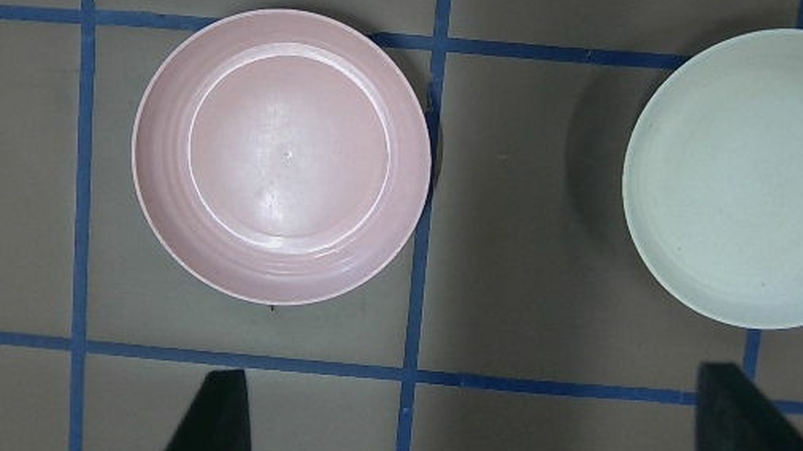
Would moving the gripper 30 cm in its pointing direction leave it still before the pink plate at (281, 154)?
=> Yes
How far should you strafe to line up with the pink plate?
=> It comes to 10.6 cm to the left.
